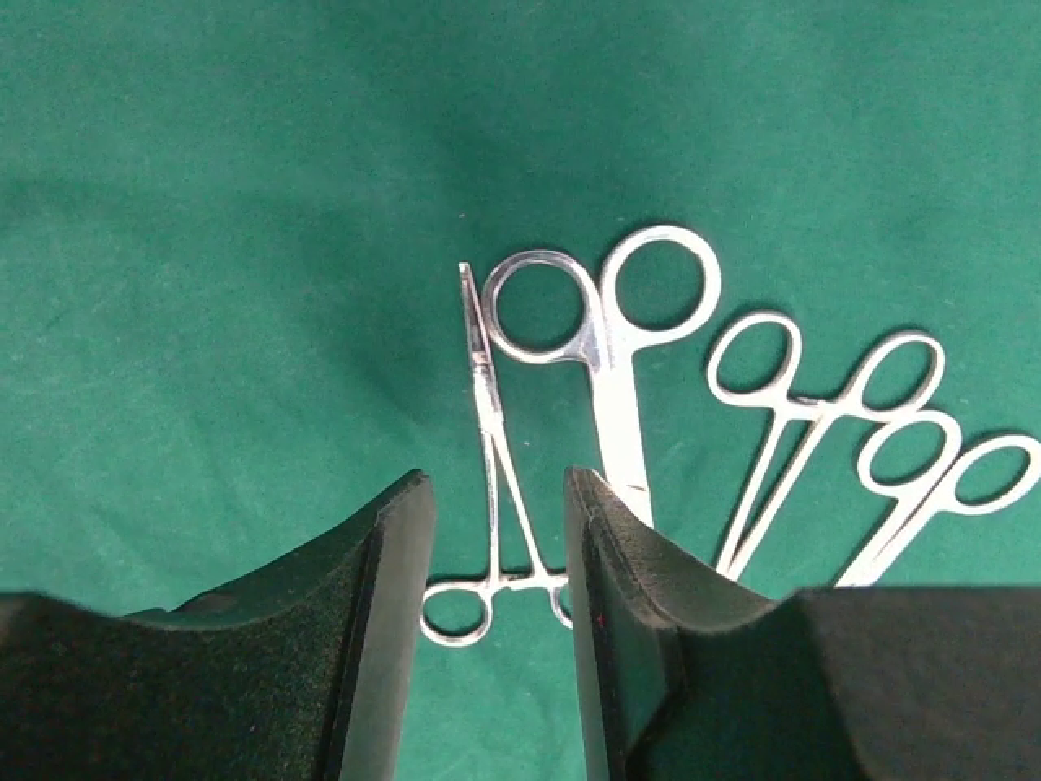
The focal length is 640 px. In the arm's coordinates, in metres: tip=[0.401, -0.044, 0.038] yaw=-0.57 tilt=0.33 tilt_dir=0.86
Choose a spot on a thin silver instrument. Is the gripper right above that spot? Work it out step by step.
Thin silver instrument: pixel (605, 340)
Going straight down, the gripper lands at: (494, 436)
Gap right in the image ≈ 0.027 m
Gap up in the image ≈ 0.027 m
Image right, in the arm's axes = (cos(yaw), sin(yaw)) = (cos(-0.57), sin(-0.57)) = (0.842, -0.540)
Image up, in the arm's axes = (-sin(yaw), cos(yaw)) = (0.540, 0.842)
Move = gap right * image right + gap up * image up = 0.027 * (0.842, -0.540) + 0.027 * (0.540, 0.842) = (0.037, 0.008) m
Goal = tip + move = (0.401, -0.044) + (0.037, 0.008) = (0.438, -0.036) m
Length of the move = sqrt(0.037^2 + 0.008^2) = 0.038 m
Lined up (within 0.02 m)? 0.038 >= 0.02, so no
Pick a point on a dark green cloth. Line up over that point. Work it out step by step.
Dark green cloth: pixel (251, 187)
Going straight down, the gripper lands at: (494, 436)
Gap right in the image ≈ -0.048 m
Gap up in the image ≈ 0.063 m
Image right, in the arm's axes = (cos(yaw), sin(yaw)) = (cos(-0.57), sin(-0.57)) = (0.842, -0.540)
Image up, in the arm's axes = (-sin(yaw), cos(yaw)) = (0.540, 0.842)
Move = gap right * image right + gap up * image up = -0.048 * (0.842, -0.540) + 0.063 * (0.540, 0.842) = (-0.006, 0.079) m
Goal = tip + move = (0.401, -0.044) + (-0.006, 0.079) = (0.395, 0.035) m
Length of the move = sqrt((-0.006)^2 + 0.079^2) = 0.079 m
Lined up before moving (within 0.02 m)? 0.079 >= 0.02, so no
